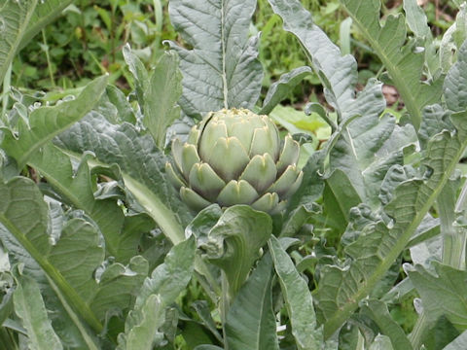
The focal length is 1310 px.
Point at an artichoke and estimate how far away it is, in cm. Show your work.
Location: (235, 162)
Edges: (167, 162), (302, 171)
Size in the image = sqrt((302 - 167)^2 + (171 - 162)^2) = 135 px
Actual size ≈ 10.2 cm
Distance from the camera = focal length * actual size / size in the image = 1310 * 10.2 / 135 = 99.0 cm
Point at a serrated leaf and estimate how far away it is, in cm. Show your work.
Location: (131, 167)
Edges: (82, 120), (187, 223)
Size in the image = sqrt((187 - 82)^2 + (223 - 120)^2) = 147 px
Actual size ≈ 12.1 cm
Distance from the camera = focal length * actual size / size in the image = 1310 * 12.1 / 147 = 107.8 cm
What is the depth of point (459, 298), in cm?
104.5
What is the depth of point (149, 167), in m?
1.082
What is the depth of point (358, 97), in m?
1.153
